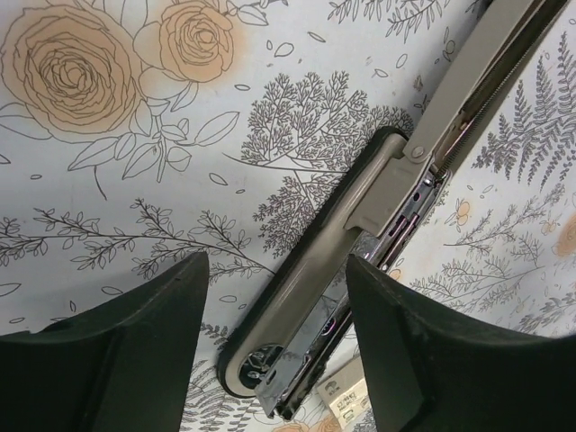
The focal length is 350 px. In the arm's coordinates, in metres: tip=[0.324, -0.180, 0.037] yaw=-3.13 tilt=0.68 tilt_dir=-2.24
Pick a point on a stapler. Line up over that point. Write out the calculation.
Stapler: at (273, 359)
Spot straight below the gripper: (260, 245)
Gap right in the image ≈ -0.001 m
Gap up in the image ≈ -0.056 m
Image right, in the arm's axes = (cos(yaw), sin(yaw)) = (cos(-3.13), sin(-3.13)) = (-1.000, -0.012)
Image up, in the arm's axes = (-sin(yaw), cos(yaw)) = (0.012, -1.000)
Move = gap right × image right + gap up × image up = -0.001 × (-1.000, -0.012) + (-0.056) × (0.012, -1.000) = (0.000, 0.056) m
Goal = tip + move = (0.324, -0.180) + (0.000, 0.056) = (0.324, -0.124) m
Length of the move = √(0.000² + 0.056²) = 0.056 m
Lined up already (within 0.02 m)? 0.056 ≥ 0.02, so no
